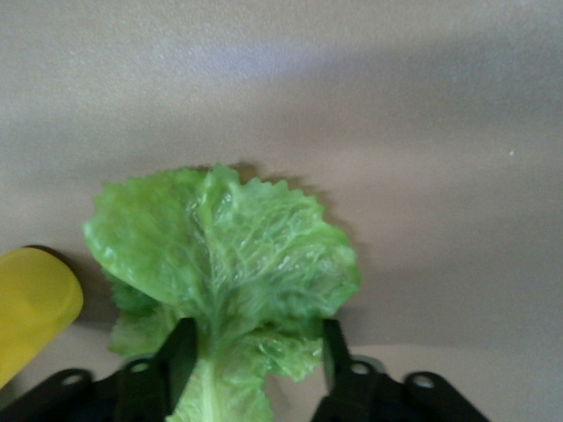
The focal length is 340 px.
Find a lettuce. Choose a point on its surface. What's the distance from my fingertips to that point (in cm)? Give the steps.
Where the fingertips would meet: pixel (261, 336), depth: about 16.4 cm
Lettuce: pixel (244, 258), depth: about 13.0 cm
Forward = object depth - fingertip depth = 13.0 - 16.4 = -3.4 cm
Right of the fingertips: about -0.4 cm
Down from the fingertips: about -4.2 cm
Total distance = sqrt(forward^2 + right^2 + down^2) = sqrt((-3.4)^2 + (-0.4)^2 + (-4.2)^2) = 5.4 cm
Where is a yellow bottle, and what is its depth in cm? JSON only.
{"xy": [41, 299], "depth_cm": 15.1}
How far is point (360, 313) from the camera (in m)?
0.154
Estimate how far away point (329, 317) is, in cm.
14.0
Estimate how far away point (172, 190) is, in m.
0.128
